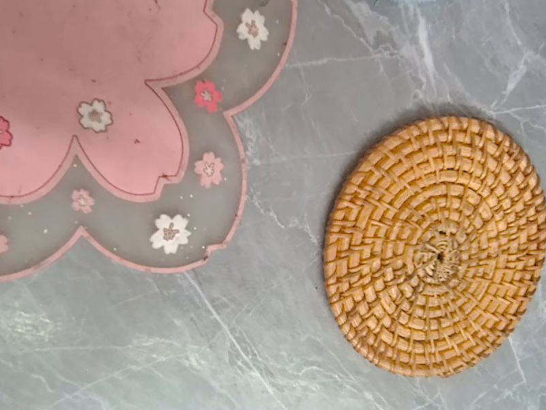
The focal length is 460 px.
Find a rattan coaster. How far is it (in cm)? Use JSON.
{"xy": [435, 249], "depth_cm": 19.6}
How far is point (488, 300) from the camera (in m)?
0.208
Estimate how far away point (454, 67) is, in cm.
18.9
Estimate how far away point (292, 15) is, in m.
0.167
